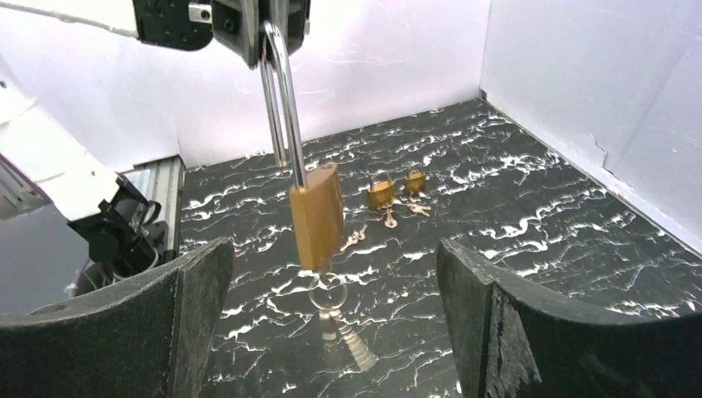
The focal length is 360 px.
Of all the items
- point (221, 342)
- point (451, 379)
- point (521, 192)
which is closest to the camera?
point (451, 379)

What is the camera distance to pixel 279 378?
0.415 metres

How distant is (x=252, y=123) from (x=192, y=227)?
278 millimetres

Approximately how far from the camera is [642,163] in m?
0.560

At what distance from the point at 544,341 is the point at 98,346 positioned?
0.281 feet

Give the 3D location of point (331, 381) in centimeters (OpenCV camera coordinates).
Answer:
(-2.3, 20.4, 40.8)

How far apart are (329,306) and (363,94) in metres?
0.519

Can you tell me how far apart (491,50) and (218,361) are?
830 mm

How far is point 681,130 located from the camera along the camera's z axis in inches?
19.57

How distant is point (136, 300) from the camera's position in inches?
3.24

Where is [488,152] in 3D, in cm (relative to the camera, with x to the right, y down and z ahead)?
(26.9, -9.9, 70.3)

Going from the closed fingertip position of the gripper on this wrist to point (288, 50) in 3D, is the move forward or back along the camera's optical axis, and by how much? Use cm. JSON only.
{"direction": "forward", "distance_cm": 9.3}

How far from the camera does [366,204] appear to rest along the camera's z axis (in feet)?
2.043

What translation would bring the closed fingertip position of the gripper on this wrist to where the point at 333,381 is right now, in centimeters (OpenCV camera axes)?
(-1.3, 18.5, 25.8)

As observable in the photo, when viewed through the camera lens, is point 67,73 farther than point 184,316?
Yes

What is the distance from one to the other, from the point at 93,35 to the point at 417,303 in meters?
0.679

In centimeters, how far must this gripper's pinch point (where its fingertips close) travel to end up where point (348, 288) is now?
36.4

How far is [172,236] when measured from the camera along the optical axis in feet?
1.978

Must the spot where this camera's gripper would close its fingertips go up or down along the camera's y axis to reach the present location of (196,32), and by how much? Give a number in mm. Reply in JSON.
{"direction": "up", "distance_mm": 164}

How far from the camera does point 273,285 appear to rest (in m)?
0.514

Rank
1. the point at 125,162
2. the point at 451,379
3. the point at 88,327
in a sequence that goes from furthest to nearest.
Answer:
the point at 125,162 > the point at 451,379 > the point at 88,327

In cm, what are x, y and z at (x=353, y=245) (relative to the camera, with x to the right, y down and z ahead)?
(0.2, 6.5, 55.7)

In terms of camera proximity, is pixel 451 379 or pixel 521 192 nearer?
pixel 451 379

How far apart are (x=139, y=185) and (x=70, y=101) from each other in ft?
0.614

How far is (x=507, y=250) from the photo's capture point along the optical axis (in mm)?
522

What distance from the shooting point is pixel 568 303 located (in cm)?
7.9

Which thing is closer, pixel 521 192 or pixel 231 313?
pixel 231 313
